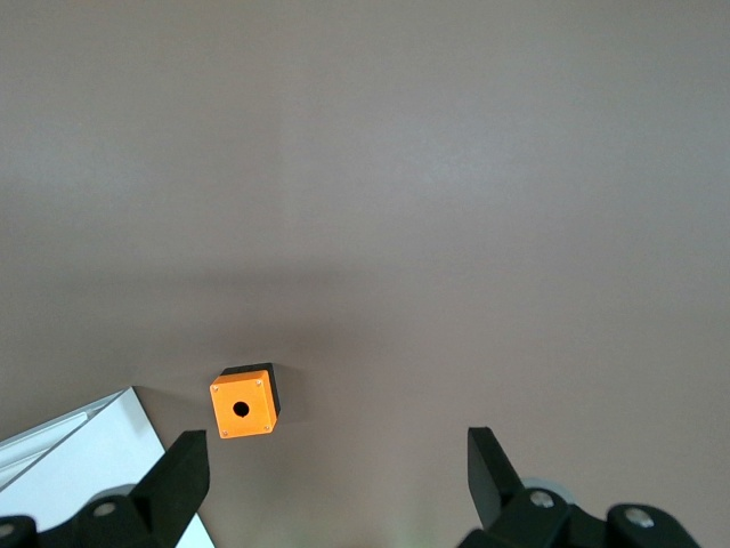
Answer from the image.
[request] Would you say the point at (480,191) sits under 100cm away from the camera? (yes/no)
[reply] yes
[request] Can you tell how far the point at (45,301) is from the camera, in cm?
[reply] about 62.4cm
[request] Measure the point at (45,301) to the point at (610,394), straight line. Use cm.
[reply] about 82.8cm
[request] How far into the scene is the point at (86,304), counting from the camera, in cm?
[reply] about 62.5cm
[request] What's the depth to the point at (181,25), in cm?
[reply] about 56.7cm
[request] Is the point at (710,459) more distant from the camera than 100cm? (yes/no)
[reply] no
